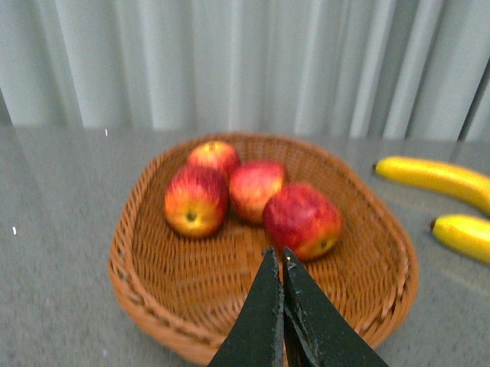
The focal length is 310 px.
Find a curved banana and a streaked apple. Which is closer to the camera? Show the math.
Curved banana: pixel (453, 180), depth ~ 43.1 cm
Streaked apple: pixel (302, 219), depth ~ 26.5 cm
Compare the depths: 26.5 < 43.1
Closer to the camera: streaked apple
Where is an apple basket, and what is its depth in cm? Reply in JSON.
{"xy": [181, 287], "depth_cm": 26.2}
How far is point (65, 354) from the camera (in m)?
0.22
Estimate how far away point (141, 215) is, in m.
0.28
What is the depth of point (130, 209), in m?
0.27
